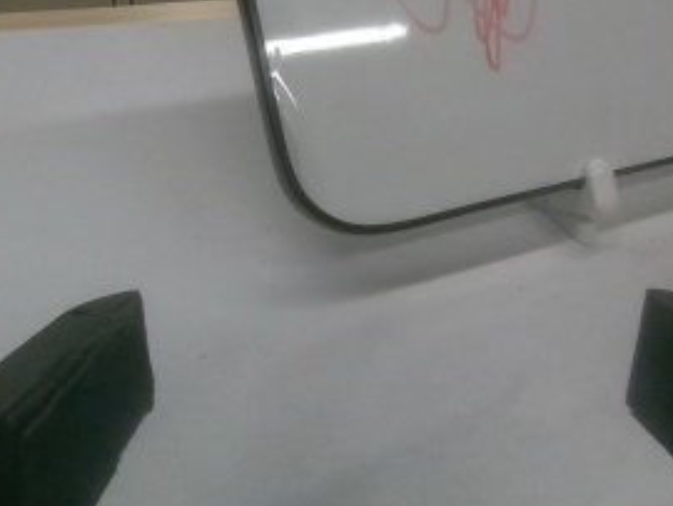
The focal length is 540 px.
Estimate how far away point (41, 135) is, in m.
0.265
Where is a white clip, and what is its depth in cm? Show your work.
Position in the image: (577, 208)
Endpoints: (562, 222), (616, 187)
Size in pixels = sqrt((616 - 562)^2 + (222 - 187)^2) = 64 px
Physical size: about 2.6 cm
Distance from the camera = focal length * physical size / size in pixels = 540 * 2.6 / 64 = 21.9 cm
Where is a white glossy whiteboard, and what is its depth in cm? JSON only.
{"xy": [452, 88], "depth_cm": 19.6}
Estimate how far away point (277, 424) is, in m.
0.167
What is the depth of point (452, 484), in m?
0.157
